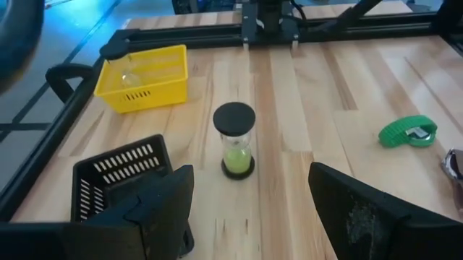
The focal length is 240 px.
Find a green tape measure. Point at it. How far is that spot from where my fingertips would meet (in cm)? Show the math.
Where the fingertips would meet: at (254, 173), depth ≈ 11.0 cm
Green tape measure: at (412, 130), depth ≈ 31.8 cm
Forward = object depth − fingertip depth = 31.8 − 11.0 = 20.8 cm
Right of the fingertips ≈ 23.6 cm
Down from the fingertips ≈ -2.2 cm
Total distance = √(forward² + right² + down²) = √(20.8² + 23.6² + (-2.2)²) = 31.5 cm
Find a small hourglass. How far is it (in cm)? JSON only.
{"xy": [234, 118], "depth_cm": 25.3}
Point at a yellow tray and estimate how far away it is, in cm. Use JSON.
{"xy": [160, 63], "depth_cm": 46.2}
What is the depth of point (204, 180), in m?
0.319
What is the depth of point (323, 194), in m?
0.093
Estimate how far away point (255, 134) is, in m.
0.364
